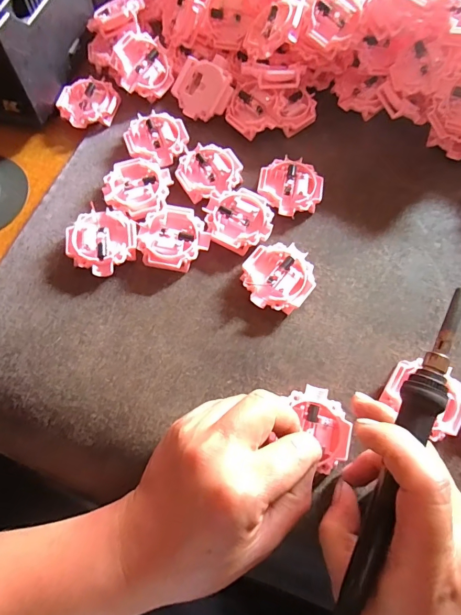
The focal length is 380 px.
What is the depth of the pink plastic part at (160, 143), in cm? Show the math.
Endpoints: (123, 139), (189, 139)
Real span ≈ 5.8 cm
Apparent span = 189 − 123 = 66 px
Distance = focal length × real span ÷ apparent span = 380 × 5.8 ÷ 66 = 33.4 cm
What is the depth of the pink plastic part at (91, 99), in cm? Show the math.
Endpoints: (56, 102), (120, 102)
Real span ≈ 5.9 cm
Apparent span = 120 − 56 = 64 px
Distance = focal length × real span ÷ apparent span = 380 × 5.9 ÷ 64 = 35.0 cm
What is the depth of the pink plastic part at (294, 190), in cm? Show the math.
Endpoints: (257, 187), (323, 187)
Real span ≈ 5.6 cm
Apparent span = 323 − 257 = 66 px
Distance = focal length × real span ÷ apparent span = 380 × 5.6 ÷ 66 = 32.2 cm
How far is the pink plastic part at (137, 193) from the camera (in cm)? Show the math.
Endpoints: (103, 178), (165, 202)
Real span ≈ 5.5 cm
Apparent span = √((165 − 103)² + (202 − 178)²) = 66 px
Distance = focal length × real span ÷ apparent span = 380 × 5.5 ÷ 66 = 31.7 cm
